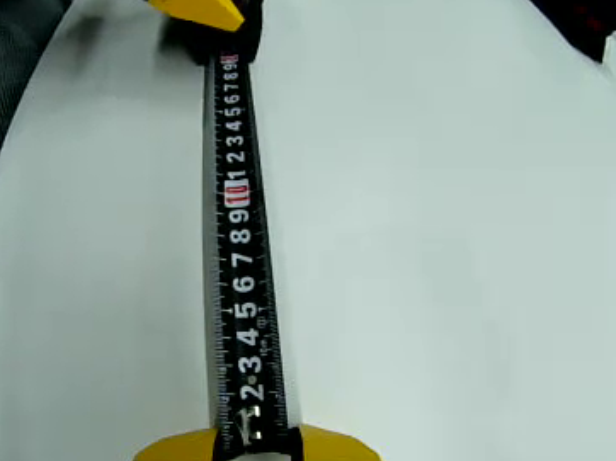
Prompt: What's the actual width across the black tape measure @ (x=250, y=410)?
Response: 2 cm

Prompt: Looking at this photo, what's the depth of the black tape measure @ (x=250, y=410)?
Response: 11 cm

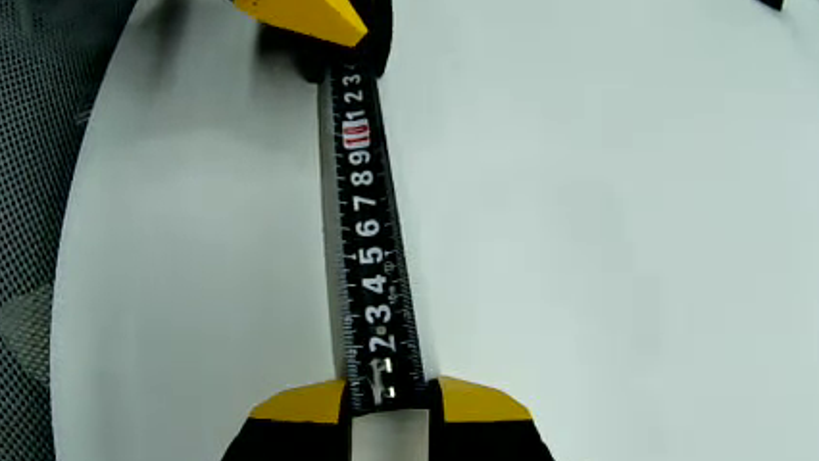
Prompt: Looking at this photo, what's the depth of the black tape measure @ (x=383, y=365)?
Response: 11 cm

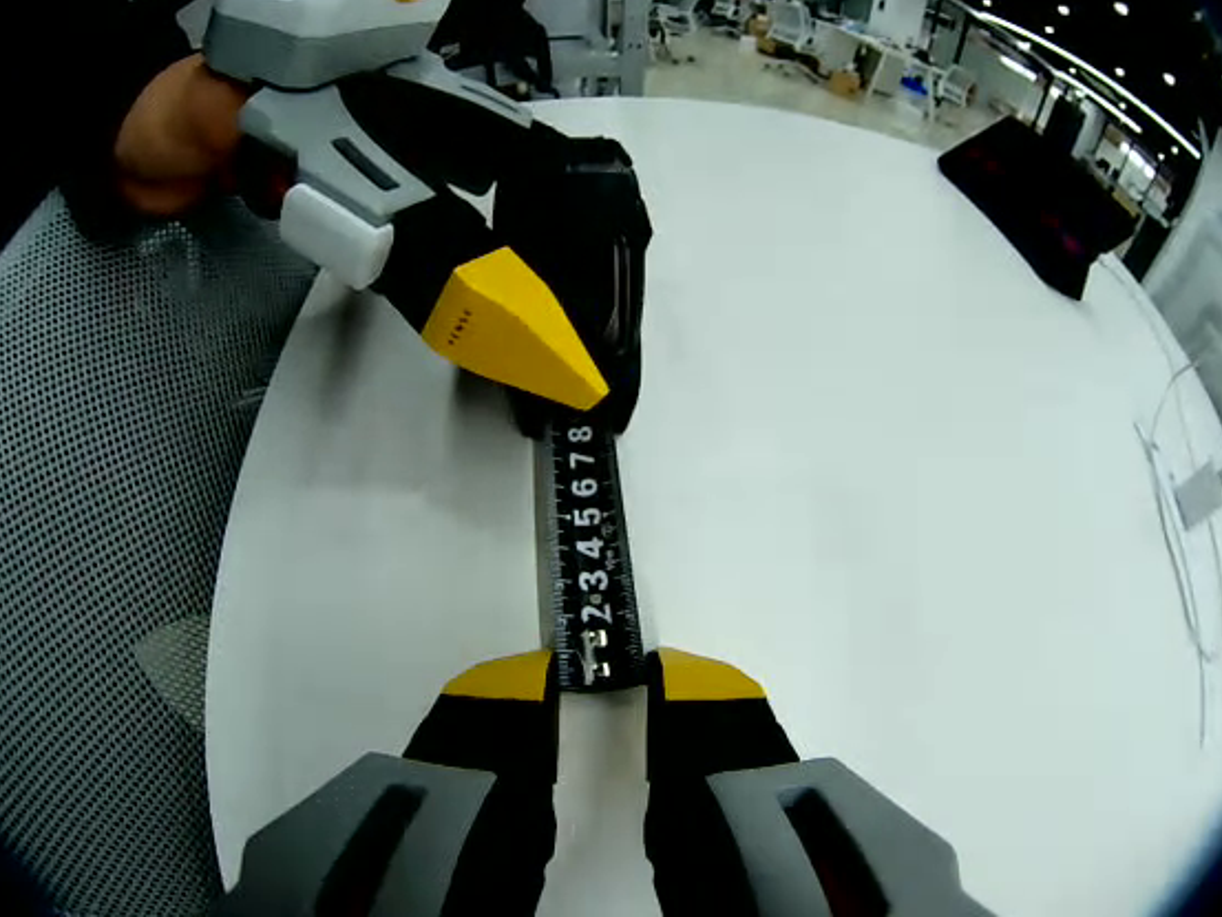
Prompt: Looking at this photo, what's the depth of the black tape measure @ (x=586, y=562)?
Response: 13 cm

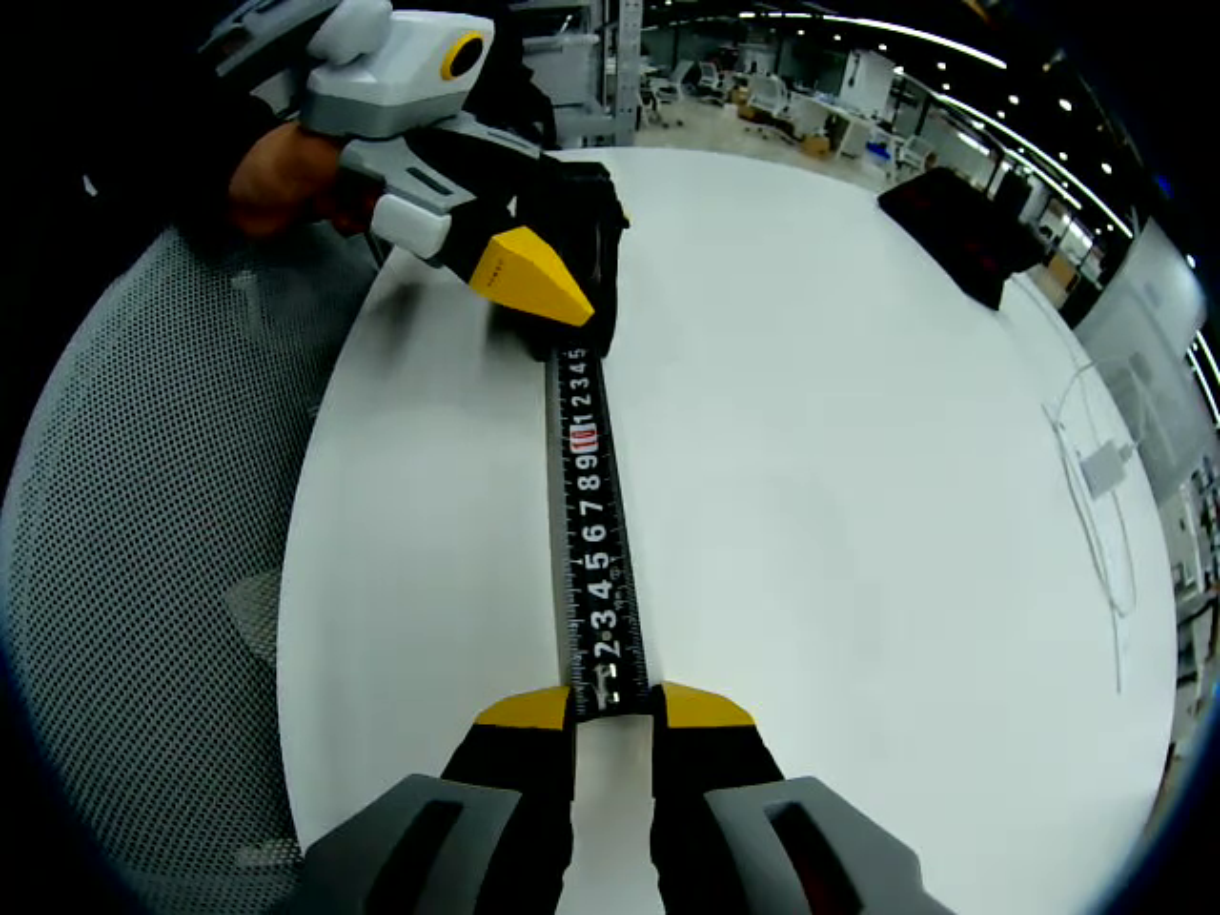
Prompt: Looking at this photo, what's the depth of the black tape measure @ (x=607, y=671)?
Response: 11 cm

